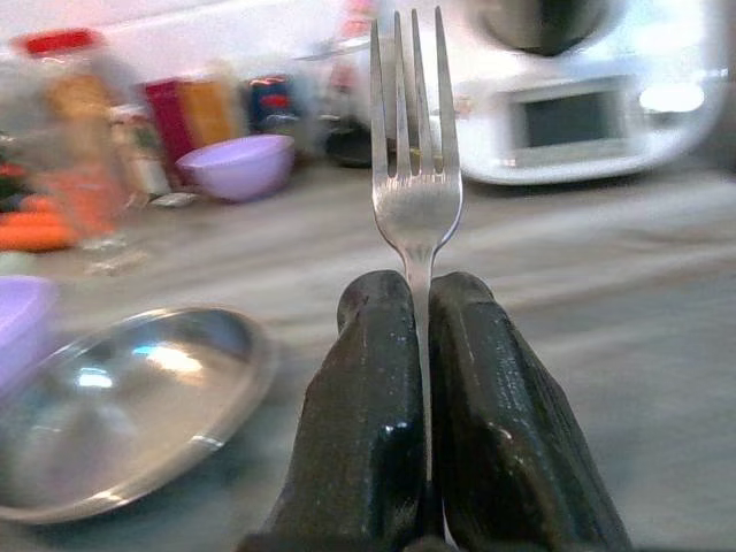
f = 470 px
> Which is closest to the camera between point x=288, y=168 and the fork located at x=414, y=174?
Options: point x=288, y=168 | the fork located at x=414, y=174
the fork located at x=414, y=174
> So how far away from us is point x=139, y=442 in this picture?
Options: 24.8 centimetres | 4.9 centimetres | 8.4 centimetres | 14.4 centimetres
24.8 centimetres
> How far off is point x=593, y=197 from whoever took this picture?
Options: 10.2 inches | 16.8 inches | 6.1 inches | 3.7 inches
16.8 inches
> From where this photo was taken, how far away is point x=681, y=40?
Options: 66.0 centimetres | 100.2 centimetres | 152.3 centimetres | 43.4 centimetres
43.4 centimetres
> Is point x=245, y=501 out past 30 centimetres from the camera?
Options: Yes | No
No
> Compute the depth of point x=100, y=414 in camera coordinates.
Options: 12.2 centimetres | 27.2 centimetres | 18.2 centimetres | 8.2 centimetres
27.2 centimetres
